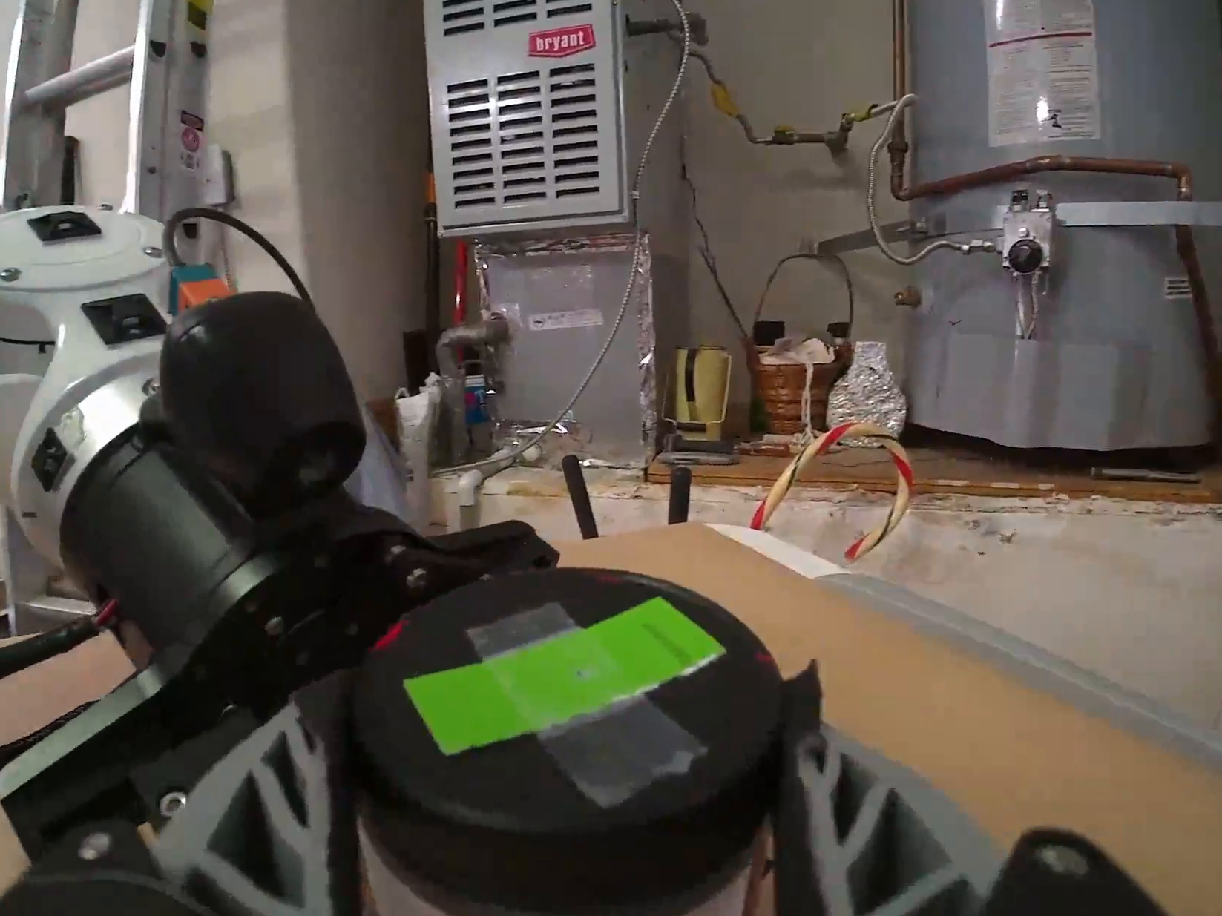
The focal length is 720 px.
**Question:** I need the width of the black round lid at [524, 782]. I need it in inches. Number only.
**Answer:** 2.4

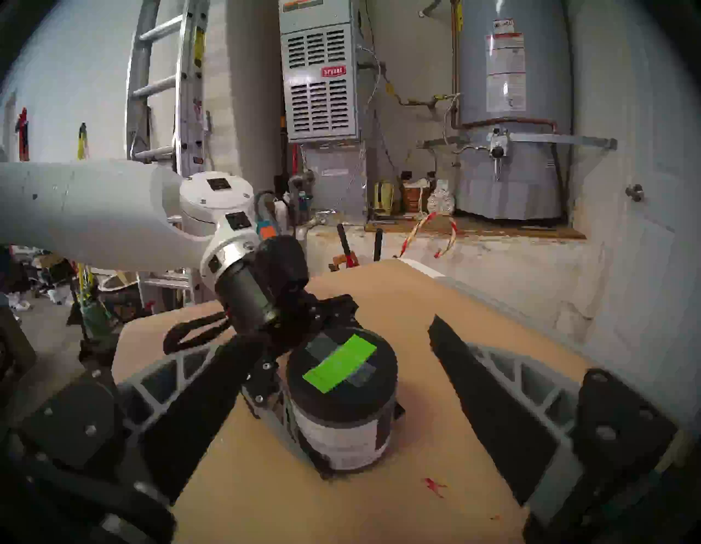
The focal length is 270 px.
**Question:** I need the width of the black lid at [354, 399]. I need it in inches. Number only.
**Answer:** 2.7

